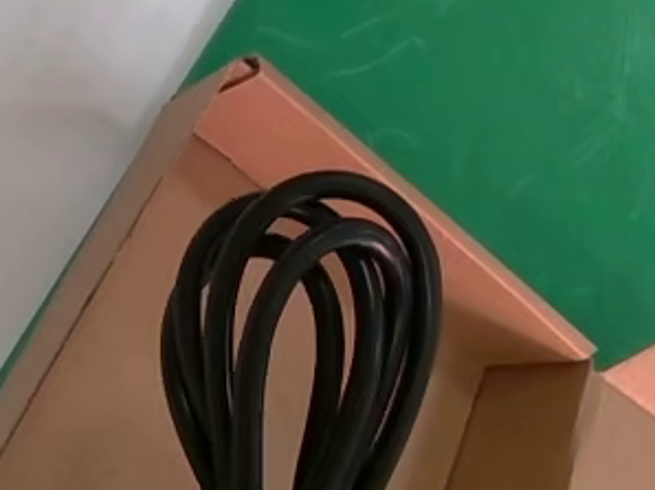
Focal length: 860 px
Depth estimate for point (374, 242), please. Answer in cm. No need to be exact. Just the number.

15

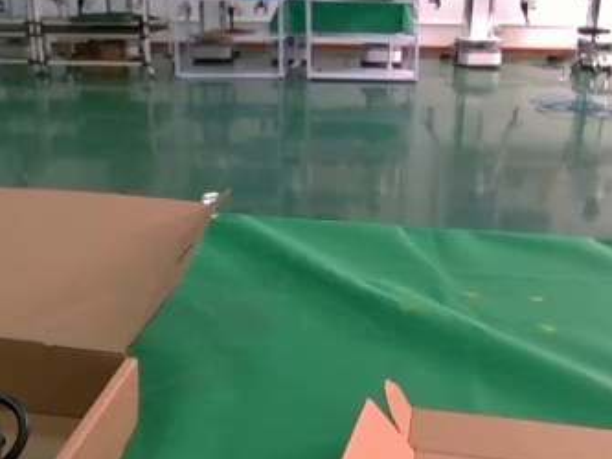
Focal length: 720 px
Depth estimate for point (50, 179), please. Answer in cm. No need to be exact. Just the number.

313

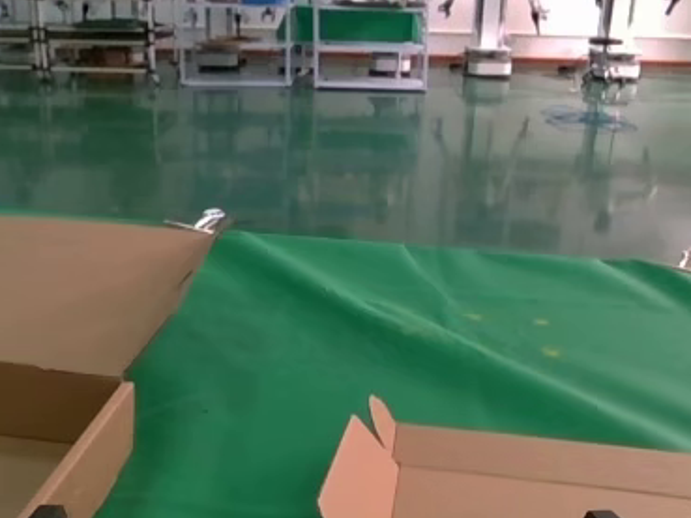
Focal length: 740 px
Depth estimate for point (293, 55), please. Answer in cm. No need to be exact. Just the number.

522

